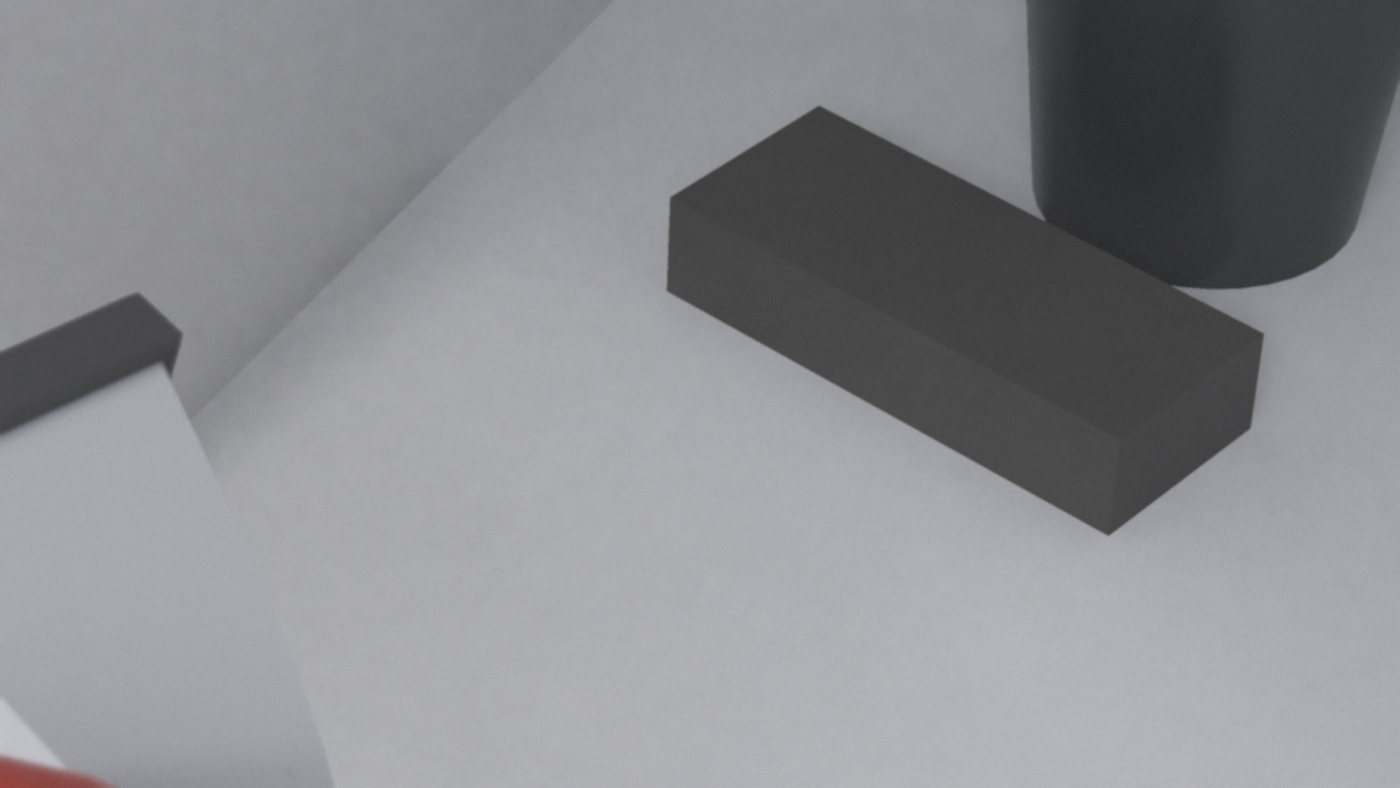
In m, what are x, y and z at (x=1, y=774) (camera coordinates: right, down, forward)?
(-0.042, 0.023, 0.258)

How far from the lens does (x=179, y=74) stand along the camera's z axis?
65.2 cm

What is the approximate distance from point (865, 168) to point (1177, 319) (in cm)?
6.3

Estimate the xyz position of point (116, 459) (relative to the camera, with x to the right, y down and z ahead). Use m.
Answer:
(-0.042, 0.005, 0.308)

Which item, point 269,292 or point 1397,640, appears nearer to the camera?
point 1397,640

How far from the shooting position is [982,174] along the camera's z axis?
0.75 m

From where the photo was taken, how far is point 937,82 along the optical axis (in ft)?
2.55

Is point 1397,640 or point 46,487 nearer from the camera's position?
point 46,487

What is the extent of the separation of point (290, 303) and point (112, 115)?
0.08m

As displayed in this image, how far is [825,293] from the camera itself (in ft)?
2.28

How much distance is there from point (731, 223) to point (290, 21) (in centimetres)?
8.1

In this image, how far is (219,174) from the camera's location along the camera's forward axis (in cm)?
67.4

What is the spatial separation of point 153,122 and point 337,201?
0.07 meters

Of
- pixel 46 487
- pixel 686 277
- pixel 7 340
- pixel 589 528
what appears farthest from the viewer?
pixel 686 277

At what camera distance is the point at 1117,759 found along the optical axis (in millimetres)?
634

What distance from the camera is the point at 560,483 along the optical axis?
2.236ft

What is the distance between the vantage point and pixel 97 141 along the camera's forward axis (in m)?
0.64

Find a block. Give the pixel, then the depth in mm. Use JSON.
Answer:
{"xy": [965, 317], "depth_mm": 688}
